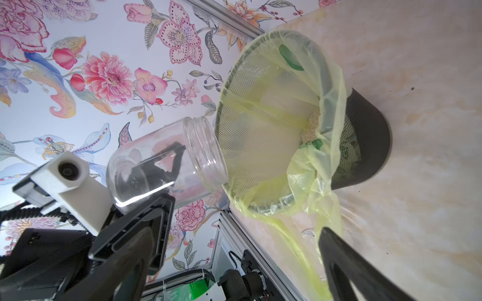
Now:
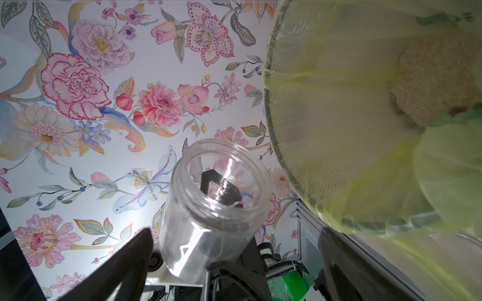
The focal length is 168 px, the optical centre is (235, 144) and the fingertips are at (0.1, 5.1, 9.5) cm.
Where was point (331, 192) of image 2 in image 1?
[247, 189]
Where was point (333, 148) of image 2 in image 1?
[257, 162]
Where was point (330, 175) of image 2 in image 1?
[250, 181]
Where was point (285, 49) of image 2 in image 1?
[242, 79]
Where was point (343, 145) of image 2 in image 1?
[264, 163]
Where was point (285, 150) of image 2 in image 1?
[223, 155]
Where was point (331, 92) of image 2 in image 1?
[265, 123]
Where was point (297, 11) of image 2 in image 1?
[255, 58]
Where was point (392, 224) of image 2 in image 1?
[274, 204]
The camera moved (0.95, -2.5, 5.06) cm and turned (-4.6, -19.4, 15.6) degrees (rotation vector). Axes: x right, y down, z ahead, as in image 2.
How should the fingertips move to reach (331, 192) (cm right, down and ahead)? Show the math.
In image 1: (247, 189)
Lens distortion: small
With the camera's turn undone = (247, 189) rotated by (4.6, 19.4, -15.6) degrees = (318, 165)
Shift in y = 165 − 192 = -27 px
Pixels from centre = 165 − 144 = 21 px
Depth = (focal length × move down − pixels from centre × move ahead) / shift = (168 × (-2.5) − 21 × 5.06) / (-27) = (-420 − 106.26) / (-27) = -526.26 / (-27) = 19.5 cm
Right of the camera ≈ 11.1 cm
Down from the camera ≈ 5.1 cm
From the fingertips = (right, down, depth) − fingertips = (11.1, 5.1, 19.5) − (0.1, 5.1, 9.5) = (11.0, 0.0, 10.0) cm
Between the fingers? no
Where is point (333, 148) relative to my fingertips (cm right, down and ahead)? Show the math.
In image 1: (257, 162)
Lens distortion: small
With the camera's turn undone = (257, 162) rotated by (4.6, 19.4, -15.6) degrees = (322, 134)
Shift in y = 134 − 148 = -14 px
Pixels from centre = 134 − 144 = -10 px
Depth = (focal length × move down − pixels from centre × move ahead) / shift = (168 × (-2.5) − (-10) × 5.06) / (-14) = (-420 − (-50.6)) / (-14) = -369.4 / (-14) = 26.4 cm
Right of the camera = (x − centre x) × depth / focal length = (333 − 235) × 26.4 / 168 = 15.4 cm
Down from the camera = (y − centre y) × depth / focal length = (148 − 144) × 26.4 / 168 = 0.6 cm
From the fingertips = (right, down, depth) − fingertips = (15.4, 0.6, 26.4) − (0.1, 5.1, 9.5) = (15.3, -4.5, 16.9) cm
Between the fingers? no
